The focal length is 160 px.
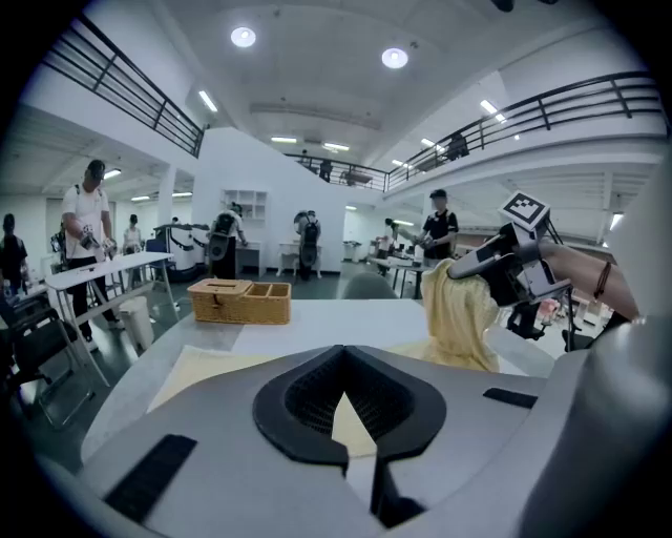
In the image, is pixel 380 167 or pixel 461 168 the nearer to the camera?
pixel 461 168

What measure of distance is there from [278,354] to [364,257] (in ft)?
21.995

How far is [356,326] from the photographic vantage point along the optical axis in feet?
1.628

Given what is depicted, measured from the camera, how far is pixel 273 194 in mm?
3386

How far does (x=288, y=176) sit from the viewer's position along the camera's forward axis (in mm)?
3395

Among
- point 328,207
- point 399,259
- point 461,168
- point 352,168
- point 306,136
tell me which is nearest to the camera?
point 399,259

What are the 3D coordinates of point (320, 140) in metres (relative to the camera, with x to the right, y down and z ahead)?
(-1.010, -6.376, 6.676)

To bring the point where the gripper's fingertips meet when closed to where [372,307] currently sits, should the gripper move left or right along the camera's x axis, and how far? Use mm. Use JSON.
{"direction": "right", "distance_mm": 124}

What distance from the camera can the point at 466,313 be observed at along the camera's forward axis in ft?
0.678

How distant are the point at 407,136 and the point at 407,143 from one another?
494 mm

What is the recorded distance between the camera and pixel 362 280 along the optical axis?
0.988m

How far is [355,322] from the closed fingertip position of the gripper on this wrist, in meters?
0.435

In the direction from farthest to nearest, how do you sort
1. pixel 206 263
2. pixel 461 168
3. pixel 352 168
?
pixel 352 168 > pixel 206 263 > pixel 461 168

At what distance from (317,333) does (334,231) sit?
3.719 meters

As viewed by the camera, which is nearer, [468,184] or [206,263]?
[468,184]

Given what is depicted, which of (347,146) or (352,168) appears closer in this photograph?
(352,168)

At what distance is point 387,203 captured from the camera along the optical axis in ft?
17.373

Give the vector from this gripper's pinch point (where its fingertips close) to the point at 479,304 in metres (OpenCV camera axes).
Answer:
(0.198, 0.001, 0.080)

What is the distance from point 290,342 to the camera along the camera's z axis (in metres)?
0.383

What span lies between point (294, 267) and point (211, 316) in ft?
10.881

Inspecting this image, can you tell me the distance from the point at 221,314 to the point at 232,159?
4376 millimetres

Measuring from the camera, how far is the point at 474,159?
192.8 centimetres

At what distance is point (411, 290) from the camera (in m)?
3.551

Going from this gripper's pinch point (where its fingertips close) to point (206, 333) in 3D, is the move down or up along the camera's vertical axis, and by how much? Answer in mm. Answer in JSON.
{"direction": "down", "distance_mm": 126}

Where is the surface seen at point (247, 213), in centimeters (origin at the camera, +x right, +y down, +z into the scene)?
(-216.3, -124.3, 326.2)

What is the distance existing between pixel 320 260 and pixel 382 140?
19.927 ft

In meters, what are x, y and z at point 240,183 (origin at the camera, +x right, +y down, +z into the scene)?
(-2.346, -1.979, 3.116)
